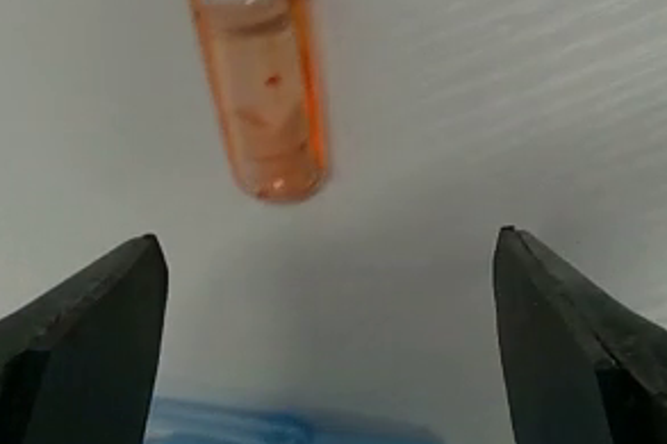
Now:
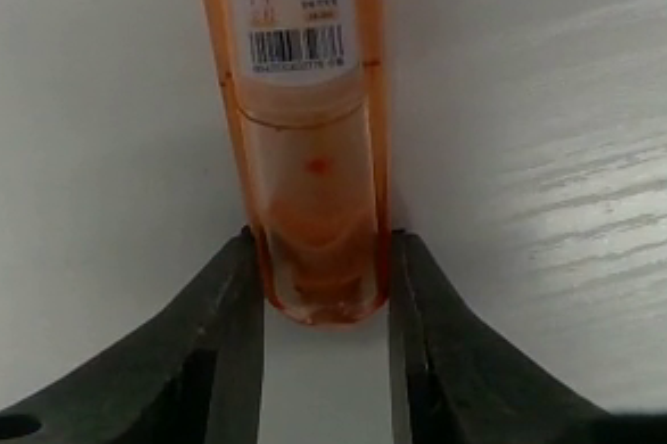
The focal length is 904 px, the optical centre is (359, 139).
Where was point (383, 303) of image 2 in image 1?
[327, 184]
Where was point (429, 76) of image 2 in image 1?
[335, 6]
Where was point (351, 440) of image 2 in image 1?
[311, 312]
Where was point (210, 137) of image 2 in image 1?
[189, 67]
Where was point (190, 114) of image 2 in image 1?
[174, 52]
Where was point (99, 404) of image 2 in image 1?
on the gripper
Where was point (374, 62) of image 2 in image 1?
out of view
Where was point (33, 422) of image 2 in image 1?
on the gripper
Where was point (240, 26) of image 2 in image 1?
out of view
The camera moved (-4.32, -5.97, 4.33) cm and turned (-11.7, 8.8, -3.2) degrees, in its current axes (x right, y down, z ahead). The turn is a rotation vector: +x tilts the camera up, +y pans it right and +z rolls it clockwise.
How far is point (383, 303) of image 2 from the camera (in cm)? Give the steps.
Same point in image 1: (327, 184)
Lens distortion: small
Without the rotation = (327, 184) rotated by (11.7, -8.8, 3.2) degrees = (187, -9)
Shift in y = -9 − 303 = -312 px
Pixels from centre = -9 − 139 = -148 px
Depth = (focal length × move down − pixels from centre × move ahead) ÷ shift = (904 × (-5.97) − (-148) × 4.33) ÷ (-312) = (-5396.88 − (-640.84)) ÷ (-312) = -4756.04 ÷ (-312) = 15.2 cm
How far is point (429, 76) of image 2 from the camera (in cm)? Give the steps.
Same point in image 1: (335, 6)
Lens distortion: small
Without the rotation = (335, 6) rotated by (11.7, -8.8, 3.2) degrees = (202, -201)
Shift in y = -201 − 76 = -277 px
Pixels from centre = -201 − 139 = -340 px
Depth = (focal length × move down − pixels from centre × move ahead) ÷ shift = (904 × (-5.97) − (-340) × 4.33) ÷ (-277) = (-5396.88 − (-1472.2)) ÷ (-277) = -3924.68 ÷ (-277) = 14.2 cm
